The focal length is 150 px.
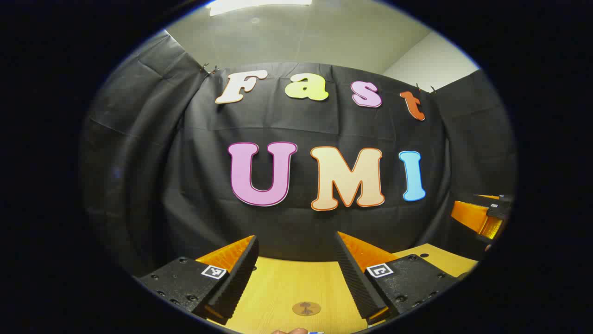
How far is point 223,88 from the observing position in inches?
26.85

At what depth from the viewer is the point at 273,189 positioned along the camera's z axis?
0.587 metres

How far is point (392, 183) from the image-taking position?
22.38 inches

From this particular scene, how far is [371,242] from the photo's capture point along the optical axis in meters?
0.546

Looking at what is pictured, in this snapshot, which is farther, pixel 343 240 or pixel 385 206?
pixel 385 206

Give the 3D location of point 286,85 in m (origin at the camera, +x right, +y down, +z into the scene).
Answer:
(-0.055, -0.521, 0.675)

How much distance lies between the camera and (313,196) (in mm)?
587

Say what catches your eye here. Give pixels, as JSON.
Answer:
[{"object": "flat coaster", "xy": [306, 308]}]

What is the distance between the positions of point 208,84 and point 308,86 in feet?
2.089

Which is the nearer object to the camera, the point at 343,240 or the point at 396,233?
the point at 343,240

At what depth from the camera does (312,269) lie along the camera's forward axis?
19.19 inches

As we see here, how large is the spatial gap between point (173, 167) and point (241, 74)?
28.82 inches

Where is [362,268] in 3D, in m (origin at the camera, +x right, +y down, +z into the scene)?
(0.044, 0.074, 0.071)

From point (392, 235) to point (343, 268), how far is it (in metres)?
0.659

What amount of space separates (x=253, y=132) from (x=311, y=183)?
1.168ft

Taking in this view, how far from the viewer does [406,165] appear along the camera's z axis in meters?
0.567

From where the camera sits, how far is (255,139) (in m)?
0.612
